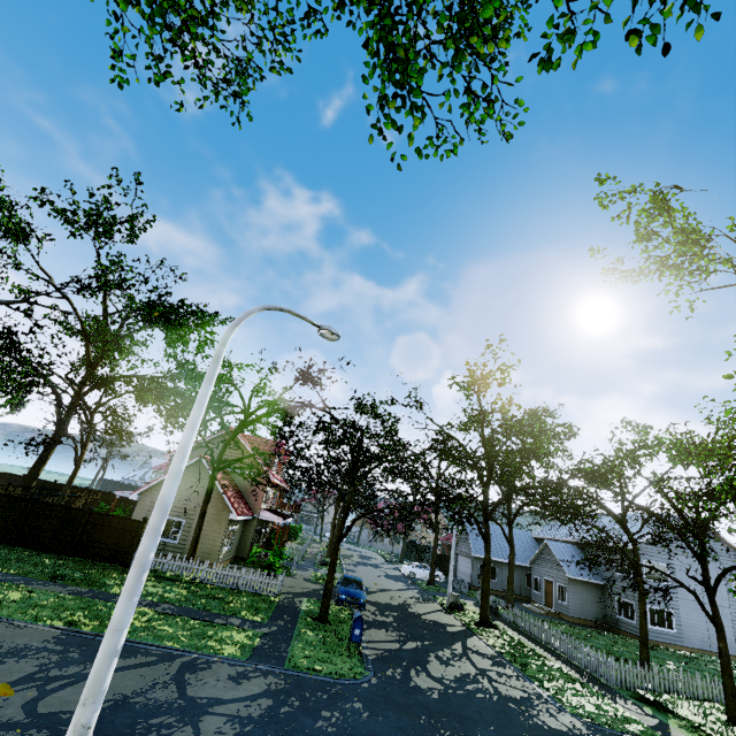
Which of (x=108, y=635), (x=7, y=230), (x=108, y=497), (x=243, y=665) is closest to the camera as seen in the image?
(x=108, y=635)

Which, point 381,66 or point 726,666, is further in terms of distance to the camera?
point 726,666

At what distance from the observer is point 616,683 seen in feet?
53.0

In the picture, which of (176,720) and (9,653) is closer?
(176,720)

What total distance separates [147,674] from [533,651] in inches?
733

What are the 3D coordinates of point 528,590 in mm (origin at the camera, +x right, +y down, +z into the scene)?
(16266, 22562, 37312)

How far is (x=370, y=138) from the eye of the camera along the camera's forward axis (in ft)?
34.1

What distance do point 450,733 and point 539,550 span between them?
29839mm

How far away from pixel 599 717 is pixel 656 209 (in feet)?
56.2

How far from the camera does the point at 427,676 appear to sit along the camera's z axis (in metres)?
13.4

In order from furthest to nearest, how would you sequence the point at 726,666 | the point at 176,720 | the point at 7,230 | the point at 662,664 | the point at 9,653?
the point at 7,230, the point at 662,664, the point at 726,666, the point at 9,653, the point at 176,720

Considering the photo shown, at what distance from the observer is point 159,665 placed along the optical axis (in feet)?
34.4

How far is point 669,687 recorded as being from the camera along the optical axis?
17.1 m

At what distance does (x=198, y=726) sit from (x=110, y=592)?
10.2 metres

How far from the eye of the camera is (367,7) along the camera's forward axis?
26.3 ft

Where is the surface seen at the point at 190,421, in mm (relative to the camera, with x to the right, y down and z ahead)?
(-2935, 883, 6078)

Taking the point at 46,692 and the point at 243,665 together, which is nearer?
the point at 46,692

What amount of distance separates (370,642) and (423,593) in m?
17.3

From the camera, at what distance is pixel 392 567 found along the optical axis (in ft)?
150

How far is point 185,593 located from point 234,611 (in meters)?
2.85

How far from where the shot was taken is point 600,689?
15594 millimetres

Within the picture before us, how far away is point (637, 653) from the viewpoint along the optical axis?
74.7ft

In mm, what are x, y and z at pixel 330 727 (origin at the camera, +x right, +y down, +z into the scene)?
(-923, 8873, 9086)
